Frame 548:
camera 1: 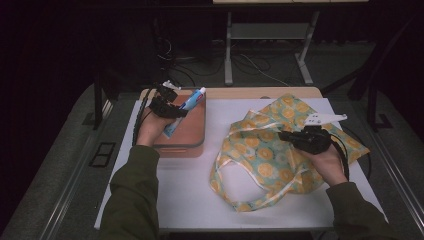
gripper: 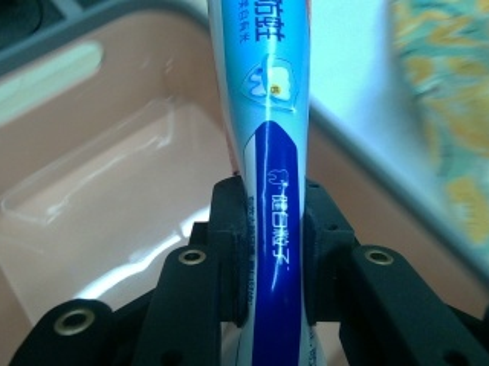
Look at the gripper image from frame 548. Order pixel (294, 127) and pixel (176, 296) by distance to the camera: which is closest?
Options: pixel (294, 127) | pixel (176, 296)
pixel (176, 296)
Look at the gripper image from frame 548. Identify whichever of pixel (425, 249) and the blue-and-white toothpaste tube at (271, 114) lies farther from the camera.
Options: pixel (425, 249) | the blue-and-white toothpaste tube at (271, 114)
pixel (425, 249)
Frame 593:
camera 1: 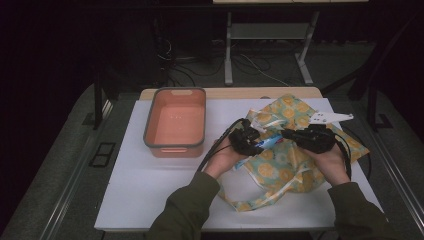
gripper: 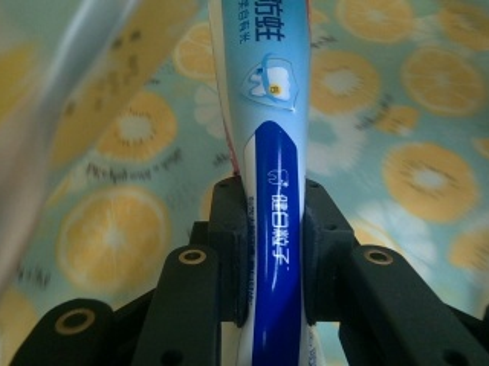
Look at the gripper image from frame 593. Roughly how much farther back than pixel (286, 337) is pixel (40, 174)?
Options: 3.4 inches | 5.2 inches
3.4 inches
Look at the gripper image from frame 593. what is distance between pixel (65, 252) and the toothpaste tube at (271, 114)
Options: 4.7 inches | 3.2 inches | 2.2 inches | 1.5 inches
4.7 inches
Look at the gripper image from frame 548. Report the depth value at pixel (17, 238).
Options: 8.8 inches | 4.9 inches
8.8 inches
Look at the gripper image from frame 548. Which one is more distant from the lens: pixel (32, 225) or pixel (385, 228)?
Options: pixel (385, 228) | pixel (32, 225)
pixel (32, 225)
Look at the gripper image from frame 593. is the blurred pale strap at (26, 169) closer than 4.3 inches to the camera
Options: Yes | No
No
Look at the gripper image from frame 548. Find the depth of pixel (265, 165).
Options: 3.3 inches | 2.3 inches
3.3 inches
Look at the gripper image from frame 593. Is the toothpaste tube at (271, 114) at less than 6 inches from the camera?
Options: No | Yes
Yes
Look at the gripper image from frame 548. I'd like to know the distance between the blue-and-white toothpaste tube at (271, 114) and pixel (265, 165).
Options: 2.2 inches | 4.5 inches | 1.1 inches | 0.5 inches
0.5 inches
